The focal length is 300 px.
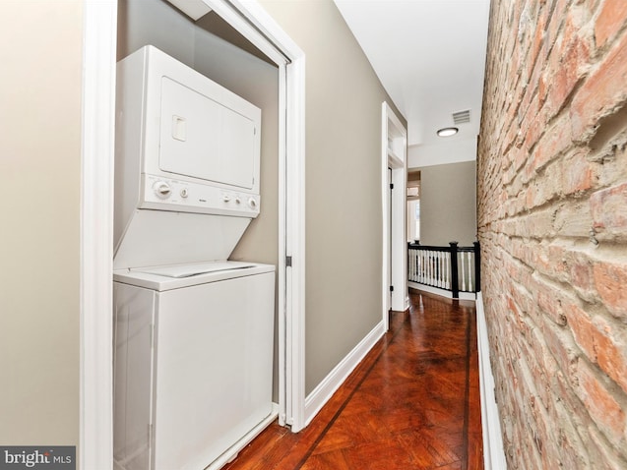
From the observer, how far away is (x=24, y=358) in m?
0.76

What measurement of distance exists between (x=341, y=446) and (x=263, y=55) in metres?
2.32

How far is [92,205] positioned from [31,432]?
61 cm

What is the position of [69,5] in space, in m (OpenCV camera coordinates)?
(-0.66, -0.62, 0.81)

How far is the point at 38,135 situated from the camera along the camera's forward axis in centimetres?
78

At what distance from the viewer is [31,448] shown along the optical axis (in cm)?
79

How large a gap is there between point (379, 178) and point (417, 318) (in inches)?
80.2

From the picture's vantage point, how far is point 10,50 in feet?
2.41

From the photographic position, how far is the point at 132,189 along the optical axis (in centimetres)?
133

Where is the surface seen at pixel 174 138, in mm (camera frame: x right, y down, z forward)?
(-658, -459, 1426)

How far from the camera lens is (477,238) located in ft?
16.9

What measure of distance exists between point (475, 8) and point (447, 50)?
522 mm

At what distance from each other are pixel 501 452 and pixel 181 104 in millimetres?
2190

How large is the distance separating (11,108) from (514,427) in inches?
70.7

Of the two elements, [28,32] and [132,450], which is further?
[132,450]

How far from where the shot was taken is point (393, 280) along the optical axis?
4311 mm

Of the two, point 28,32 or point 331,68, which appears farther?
point 331,68

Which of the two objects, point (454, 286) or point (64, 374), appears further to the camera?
point (454, 286)

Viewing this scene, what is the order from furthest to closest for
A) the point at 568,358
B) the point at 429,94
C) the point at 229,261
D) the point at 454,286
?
1. the point at 454,286
2. the point at 429,94
3. the point at 229,261
4. the point at 568,358

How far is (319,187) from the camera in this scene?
2.00m

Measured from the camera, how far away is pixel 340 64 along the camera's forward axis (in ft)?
7.53

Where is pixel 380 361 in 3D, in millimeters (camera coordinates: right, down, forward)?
(597, 1128, 2681)

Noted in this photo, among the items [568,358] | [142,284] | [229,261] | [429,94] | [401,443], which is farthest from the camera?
[429,94]
